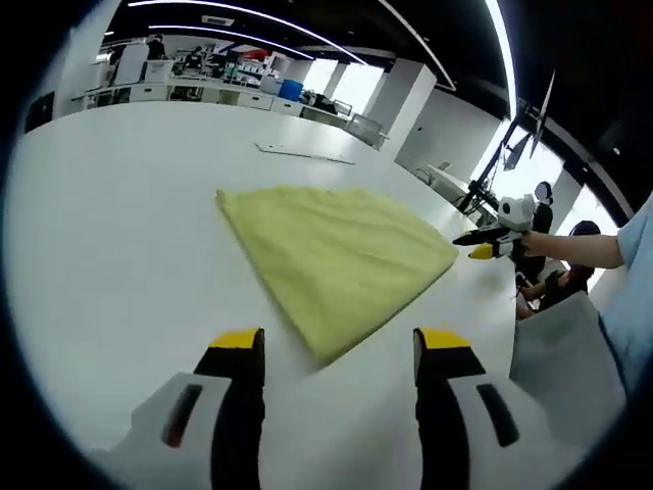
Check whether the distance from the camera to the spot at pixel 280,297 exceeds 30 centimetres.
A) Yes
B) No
B) No
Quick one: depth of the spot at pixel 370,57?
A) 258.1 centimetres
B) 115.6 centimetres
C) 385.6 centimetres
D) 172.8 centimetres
C) 385.6 centimetres
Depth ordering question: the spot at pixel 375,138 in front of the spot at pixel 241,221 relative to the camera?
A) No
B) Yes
A) No
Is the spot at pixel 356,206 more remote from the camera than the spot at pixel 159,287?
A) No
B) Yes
B) Yes
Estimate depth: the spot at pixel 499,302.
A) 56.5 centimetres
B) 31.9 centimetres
B) 31.9 centimetres
